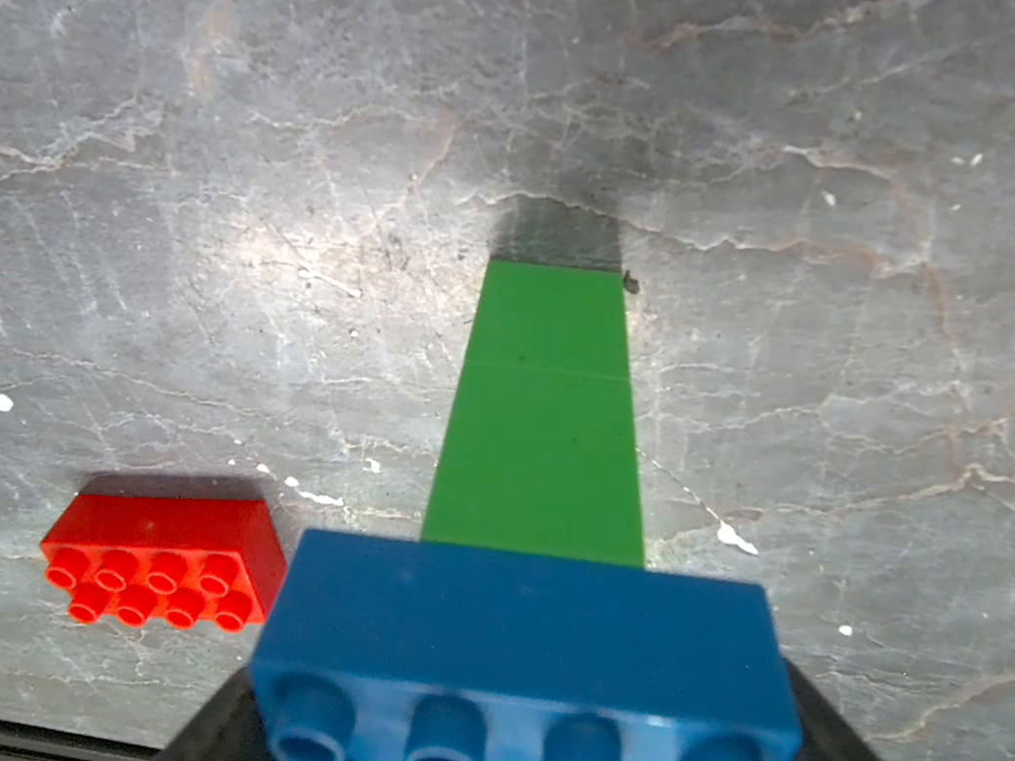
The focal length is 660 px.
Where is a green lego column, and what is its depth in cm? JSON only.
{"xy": [536, 476], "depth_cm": 10.0}
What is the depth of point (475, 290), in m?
0.160
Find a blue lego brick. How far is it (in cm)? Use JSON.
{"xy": [556, 701], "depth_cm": 7.2}
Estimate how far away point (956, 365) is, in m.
0.158
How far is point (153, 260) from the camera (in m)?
0.164
